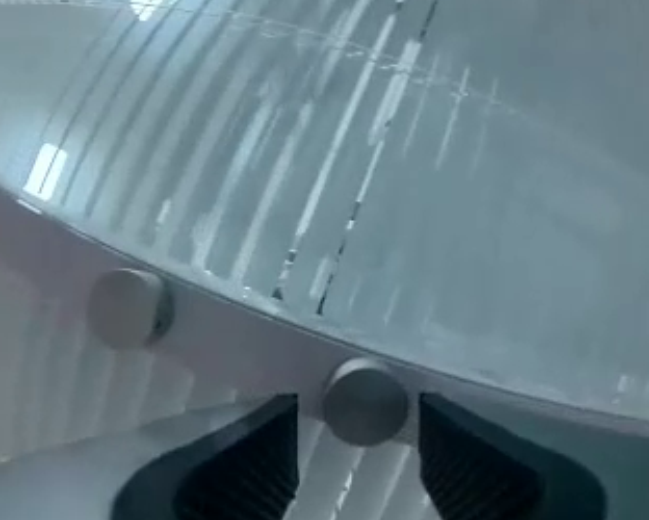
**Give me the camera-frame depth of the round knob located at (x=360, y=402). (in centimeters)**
Roughly 11.2 centimeters.

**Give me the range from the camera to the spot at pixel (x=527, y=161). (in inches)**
Its depth is about 5.6 inches.

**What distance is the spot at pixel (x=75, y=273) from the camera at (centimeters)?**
Around 12.7 centimeters.

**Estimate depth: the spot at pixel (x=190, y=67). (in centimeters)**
Close to 14.3 centimeters.

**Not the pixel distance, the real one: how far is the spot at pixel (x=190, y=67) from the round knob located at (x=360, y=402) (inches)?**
Approximately 7.0 inches.

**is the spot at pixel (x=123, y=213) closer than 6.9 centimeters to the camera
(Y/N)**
N

